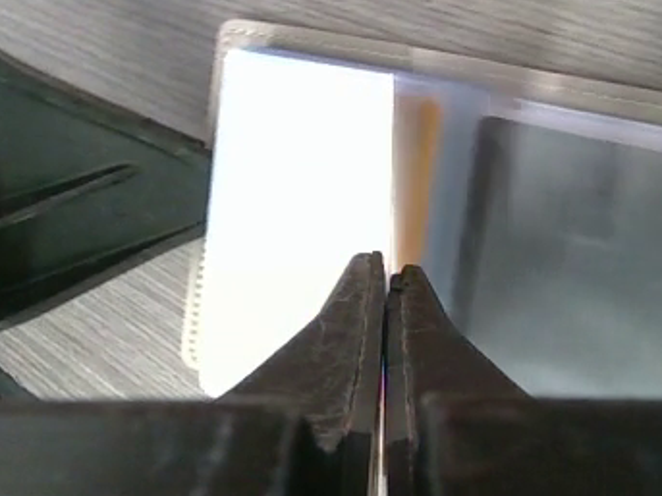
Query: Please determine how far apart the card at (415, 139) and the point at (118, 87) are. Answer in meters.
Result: about 0.123 meters
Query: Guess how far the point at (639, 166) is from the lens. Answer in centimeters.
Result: about 15.6 centimeters
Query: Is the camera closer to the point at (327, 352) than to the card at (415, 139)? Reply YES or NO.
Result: YES
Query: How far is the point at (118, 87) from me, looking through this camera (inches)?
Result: about 10.0 inches
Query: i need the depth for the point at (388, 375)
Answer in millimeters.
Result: about 91 millimeters
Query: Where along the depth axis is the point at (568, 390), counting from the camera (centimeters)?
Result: about 17.6 centimeters
